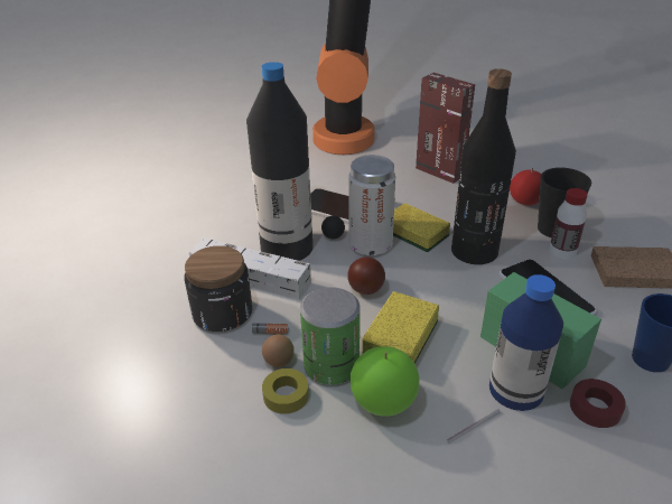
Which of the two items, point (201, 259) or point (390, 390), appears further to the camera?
point (201, 259)

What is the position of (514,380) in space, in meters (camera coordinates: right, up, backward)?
(0.212, -0.152, -0.751)

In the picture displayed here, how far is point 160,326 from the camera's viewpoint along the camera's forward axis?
908mm

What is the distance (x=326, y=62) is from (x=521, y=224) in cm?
47.3

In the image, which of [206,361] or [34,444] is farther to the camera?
[206,361]

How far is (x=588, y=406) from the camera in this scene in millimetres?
759

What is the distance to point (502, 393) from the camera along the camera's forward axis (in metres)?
0.78

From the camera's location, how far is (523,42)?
6.011 ft

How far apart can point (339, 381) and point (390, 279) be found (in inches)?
9.04

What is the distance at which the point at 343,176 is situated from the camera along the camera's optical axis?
1240mm

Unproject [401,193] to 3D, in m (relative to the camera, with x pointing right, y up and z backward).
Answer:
(0.123, 0.110, -1.187)

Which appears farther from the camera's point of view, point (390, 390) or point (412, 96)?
point (412, 96)

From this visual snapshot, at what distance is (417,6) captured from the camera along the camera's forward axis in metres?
2.13

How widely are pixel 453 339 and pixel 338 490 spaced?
28.0cm

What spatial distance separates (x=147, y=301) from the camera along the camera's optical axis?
95.2 cm

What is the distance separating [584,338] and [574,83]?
3.326ft

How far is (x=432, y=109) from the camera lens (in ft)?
3.81
